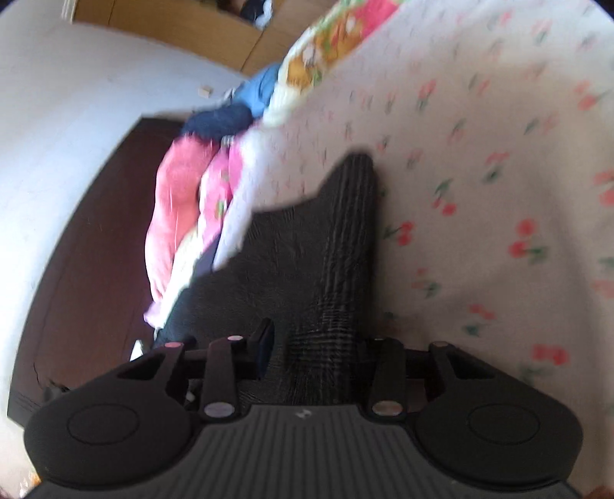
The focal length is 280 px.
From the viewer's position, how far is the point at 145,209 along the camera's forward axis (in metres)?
1.024

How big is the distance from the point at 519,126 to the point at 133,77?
2096 mm

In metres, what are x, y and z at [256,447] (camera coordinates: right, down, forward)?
(-0.008, 0.035, 0.044)

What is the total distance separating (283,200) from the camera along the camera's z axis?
0.302 meters

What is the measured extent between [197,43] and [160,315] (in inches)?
83.53

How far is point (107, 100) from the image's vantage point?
3.927 ft

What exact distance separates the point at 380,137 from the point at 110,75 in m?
2.035

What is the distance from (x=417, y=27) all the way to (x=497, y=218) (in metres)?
0.231

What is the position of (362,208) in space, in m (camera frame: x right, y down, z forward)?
(0.030, -0.024, 0.135)

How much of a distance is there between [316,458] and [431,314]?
0.277 ft

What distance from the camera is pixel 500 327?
7.8cm

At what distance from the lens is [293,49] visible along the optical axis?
860 millimetres

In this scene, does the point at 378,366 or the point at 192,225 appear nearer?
the point at 378,366

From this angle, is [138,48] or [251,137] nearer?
[251,137]

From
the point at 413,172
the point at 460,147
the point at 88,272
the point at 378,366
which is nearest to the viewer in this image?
the point at 378,366

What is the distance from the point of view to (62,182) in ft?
2.985

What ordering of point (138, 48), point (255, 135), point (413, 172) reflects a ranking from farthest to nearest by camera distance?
1. point (138, 48)
2. point (255, 135)
3. point (413, 172)

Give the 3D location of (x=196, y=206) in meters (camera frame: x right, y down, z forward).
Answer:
(-0.340, -0.163, 0.874)

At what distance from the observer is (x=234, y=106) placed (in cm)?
81.2

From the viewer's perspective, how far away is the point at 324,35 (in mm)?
464

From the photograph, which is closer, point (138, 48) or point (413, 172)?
point (413, 172)

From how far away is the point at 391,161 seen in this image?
0.512 feet

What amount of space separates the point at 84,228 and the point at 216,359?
1134 mm
